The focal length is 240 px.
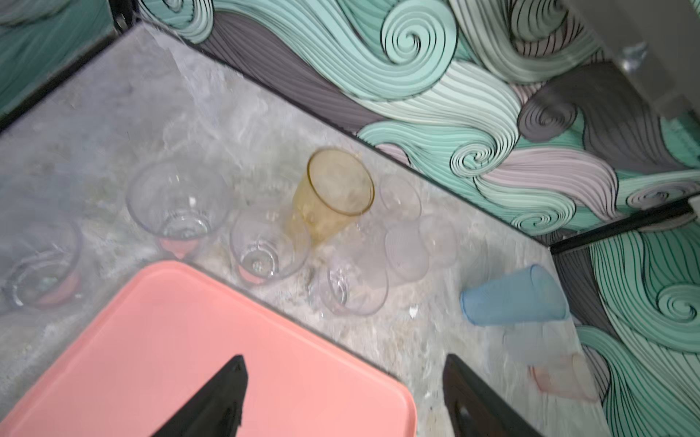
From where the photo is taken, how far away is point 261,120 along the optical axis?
0.431 meters

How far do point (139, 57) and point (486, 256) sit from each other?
75.8 cm

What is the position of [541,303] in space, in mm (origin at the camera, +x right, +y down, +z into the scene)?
(299, 116, 374)

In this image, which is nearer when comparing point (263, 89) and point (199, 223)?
point (199, 223)

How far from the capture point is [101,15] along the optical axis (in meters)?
0.390

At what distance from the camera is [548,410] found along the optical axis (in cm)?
48.2

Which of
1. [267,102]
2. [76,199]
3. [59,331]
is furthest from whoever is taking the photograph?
[267,102]

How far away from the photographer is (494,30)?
0.397m

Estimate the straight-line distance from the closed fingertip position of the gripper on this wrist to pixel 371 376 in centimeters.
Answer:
28.8

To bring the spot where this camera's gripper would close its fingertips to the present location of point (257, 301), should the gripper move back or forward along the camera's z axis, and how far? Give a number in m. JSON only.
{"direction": "forward", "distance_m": 0.215}

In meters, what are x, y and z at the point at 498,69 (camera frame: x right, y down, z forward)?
(0.275, -0.257, 0.441)

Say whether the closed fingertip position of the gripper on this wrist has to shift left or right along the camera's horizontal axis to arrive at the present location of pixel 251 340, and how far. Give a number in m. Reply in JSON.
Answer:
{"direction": "left", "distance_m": 0.111}

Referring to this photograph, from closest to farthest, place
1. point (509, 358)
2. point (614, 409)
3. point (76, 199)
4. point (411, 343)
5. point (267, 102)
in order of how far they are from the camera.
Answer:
point (76, 199) → point (411, 343) → point (267, 102) → point (509, 358) → point (614, 409)

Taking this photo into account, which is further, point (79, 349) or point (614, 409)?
point (614, 409)

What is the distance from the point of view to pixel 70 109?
0.299 m

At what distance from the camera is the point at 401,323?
401 millimetres

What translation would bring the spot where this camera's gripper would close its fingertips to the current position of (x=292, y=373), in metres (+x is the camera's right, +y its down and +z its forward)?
(-0.063, 0.120, 0.200)

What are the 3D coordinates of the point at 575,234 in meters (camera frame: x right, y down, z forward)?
(0.725, 0.036, 0.771)

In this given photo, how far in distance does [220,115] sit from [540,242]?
37.47 inches

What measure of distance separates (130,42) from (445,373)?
1.822 feet

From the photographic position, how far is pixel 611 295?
67.4 centimetres

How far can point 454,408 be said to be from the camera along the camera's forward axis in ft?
0.279

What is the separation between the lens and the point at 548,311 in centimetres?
37.4

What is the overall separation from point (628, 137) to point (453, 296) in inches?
19.02

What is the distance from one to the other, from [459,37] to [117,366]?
1.992 feet

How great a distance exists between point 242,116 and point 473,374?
453 mm

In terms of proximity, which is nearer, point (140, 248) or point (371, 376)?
point (140, 248)
